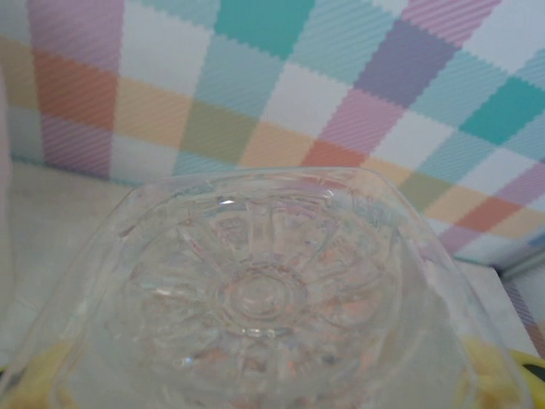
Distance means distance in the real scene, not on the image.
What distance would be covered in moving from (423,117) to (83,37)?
0.419 m

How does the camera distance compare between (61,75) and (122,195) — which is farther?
(122,195)

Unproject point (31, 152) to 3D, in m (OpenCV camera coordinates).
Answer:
(-0.329, -0.074, 0.460)

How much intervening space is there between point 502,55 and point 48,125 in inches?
22.22

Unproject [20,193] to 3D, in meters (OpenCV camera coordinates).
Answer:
(-0.317, -0.015, 0.423)

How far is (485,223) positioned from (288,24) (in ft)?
1.800

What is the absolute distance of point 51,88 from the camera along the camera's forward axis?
0.392 metres

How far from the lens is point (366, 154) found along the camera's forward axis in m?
0.494

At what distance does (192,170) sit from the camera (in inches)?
19.83

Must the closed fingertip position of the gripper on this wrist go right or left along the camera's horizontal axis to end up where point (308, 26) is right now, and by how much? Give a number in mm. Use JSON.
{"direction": "right", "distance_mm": 43}

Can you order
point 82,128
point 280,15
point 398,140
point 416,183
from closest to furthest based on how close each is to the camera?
point 280,15, point 82,128, point 398,140, point 416,183

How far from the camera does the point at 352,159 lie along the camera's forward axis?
0.501 meters

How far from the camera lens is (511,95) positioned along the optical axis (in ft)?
1.393

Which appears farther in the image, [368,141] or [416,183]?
[416,183]

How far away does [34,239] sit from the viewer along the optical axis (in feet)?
1.302

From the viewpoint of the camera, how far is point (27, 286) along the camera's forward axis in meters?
0.364

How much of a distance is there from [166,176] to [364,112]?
0.988 feet

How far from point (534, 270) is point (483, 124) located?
0.472m

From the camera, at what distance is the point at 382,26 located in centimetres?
35.3

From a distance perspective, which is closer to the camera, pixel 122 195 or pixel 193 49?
pixel 193 49

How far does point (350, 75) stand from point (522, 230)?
0.540 metres

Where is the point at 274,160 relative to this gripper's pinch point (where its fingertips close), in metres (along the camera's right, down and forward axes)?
(0.010, -0.102, 0.403)

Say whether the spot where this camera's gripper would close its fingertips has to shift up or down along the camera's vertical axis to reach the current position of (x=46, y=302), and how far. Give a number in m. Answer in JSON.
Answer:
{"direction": "down", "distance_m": 0.071}

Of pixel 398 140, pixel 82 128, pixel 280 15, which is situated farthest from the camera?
pixel 398 140

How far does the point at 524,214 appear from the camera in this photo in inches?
24.65

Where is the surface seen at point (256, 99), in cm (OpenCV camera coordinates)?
(-1.4, -13.2, 41.6)

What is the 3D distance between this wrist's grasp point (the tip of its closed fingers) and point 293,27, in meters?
0.343
